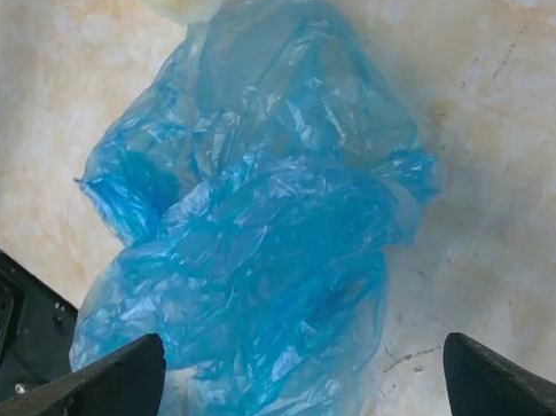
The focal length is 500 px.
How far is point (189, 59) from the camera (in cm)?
25.5
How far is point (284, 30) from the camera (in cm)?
23.3
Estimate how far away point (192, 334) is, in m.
0.197
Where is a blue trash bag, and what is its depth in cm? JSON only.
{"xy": [260, 174], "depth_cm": 20.6}
